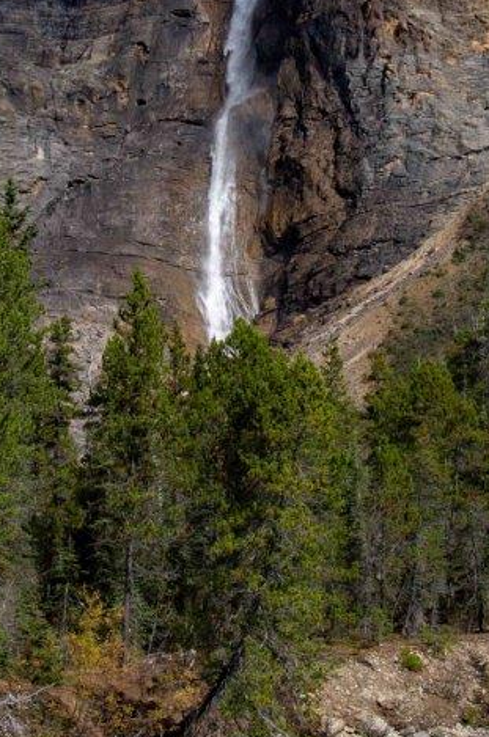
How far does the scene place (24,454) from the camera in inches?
1351

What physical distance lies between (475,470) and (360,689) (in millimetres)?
11142

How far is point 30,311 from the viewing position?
1508 inches

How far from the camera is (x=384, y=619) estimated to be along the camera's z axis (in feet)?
143

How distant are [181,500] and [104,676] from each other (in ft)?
20.7

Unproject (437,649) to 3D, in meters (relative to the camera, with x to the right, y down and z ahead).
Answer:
(6.40, 9.23, 42.31)

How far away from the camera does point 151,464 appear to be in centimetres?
3790

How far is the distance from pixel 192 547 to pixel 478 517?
54.0 ft

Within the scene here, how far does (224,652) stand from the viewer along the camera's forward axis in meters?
32.1

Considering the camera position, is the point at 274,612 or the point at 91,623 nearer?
the point at 274,612

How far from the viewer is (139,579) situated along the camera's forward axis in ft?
129

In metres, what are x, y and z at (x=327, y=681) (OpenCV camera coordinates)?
(2.49, 9.28, 38.31)

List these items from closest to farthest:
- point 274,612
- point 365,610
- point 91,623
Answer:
point 274,612 → point 91,623 → point 365,610

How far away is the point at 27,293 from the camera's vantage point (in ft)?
130

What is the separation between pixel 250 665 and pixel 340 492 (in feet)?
50.3

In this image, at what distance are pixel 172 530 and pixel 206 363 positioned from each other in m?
6.32

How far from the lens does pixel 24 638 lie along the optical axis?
3485cm

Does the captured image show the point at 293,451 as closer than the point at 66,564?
Yes

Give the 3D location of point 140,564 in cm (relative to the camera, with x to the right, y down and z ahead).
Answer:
(-322, 603, 3919)

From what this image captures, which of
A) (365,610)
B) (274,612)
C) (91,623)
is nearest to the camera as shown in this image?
(274,612)

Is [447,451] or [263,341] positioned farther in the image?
[447,451]

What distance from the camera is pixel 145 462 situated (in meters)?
38.0

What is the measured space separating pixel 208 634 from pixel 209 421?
535 cm
